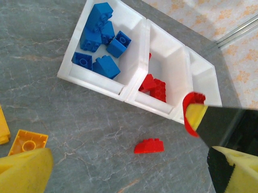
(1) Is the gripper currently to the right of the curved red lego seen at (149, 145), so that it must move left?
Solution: no
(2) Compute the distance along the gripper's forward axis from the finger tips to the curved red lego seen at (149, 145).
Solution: Something like 5.7 in.
